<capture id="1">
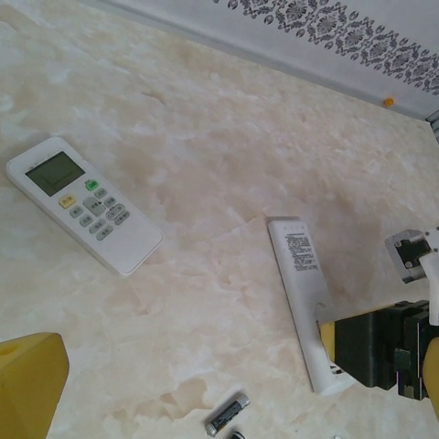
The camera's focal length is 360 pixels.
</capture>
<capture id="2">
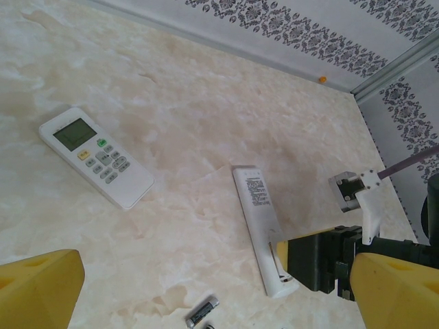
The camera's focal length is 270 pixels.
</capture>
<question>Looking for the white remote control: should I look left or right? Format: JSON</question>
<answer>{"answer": "left"}</answer>
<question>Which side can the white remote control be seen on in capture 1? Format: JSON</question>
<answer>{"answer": "left"}</answer>
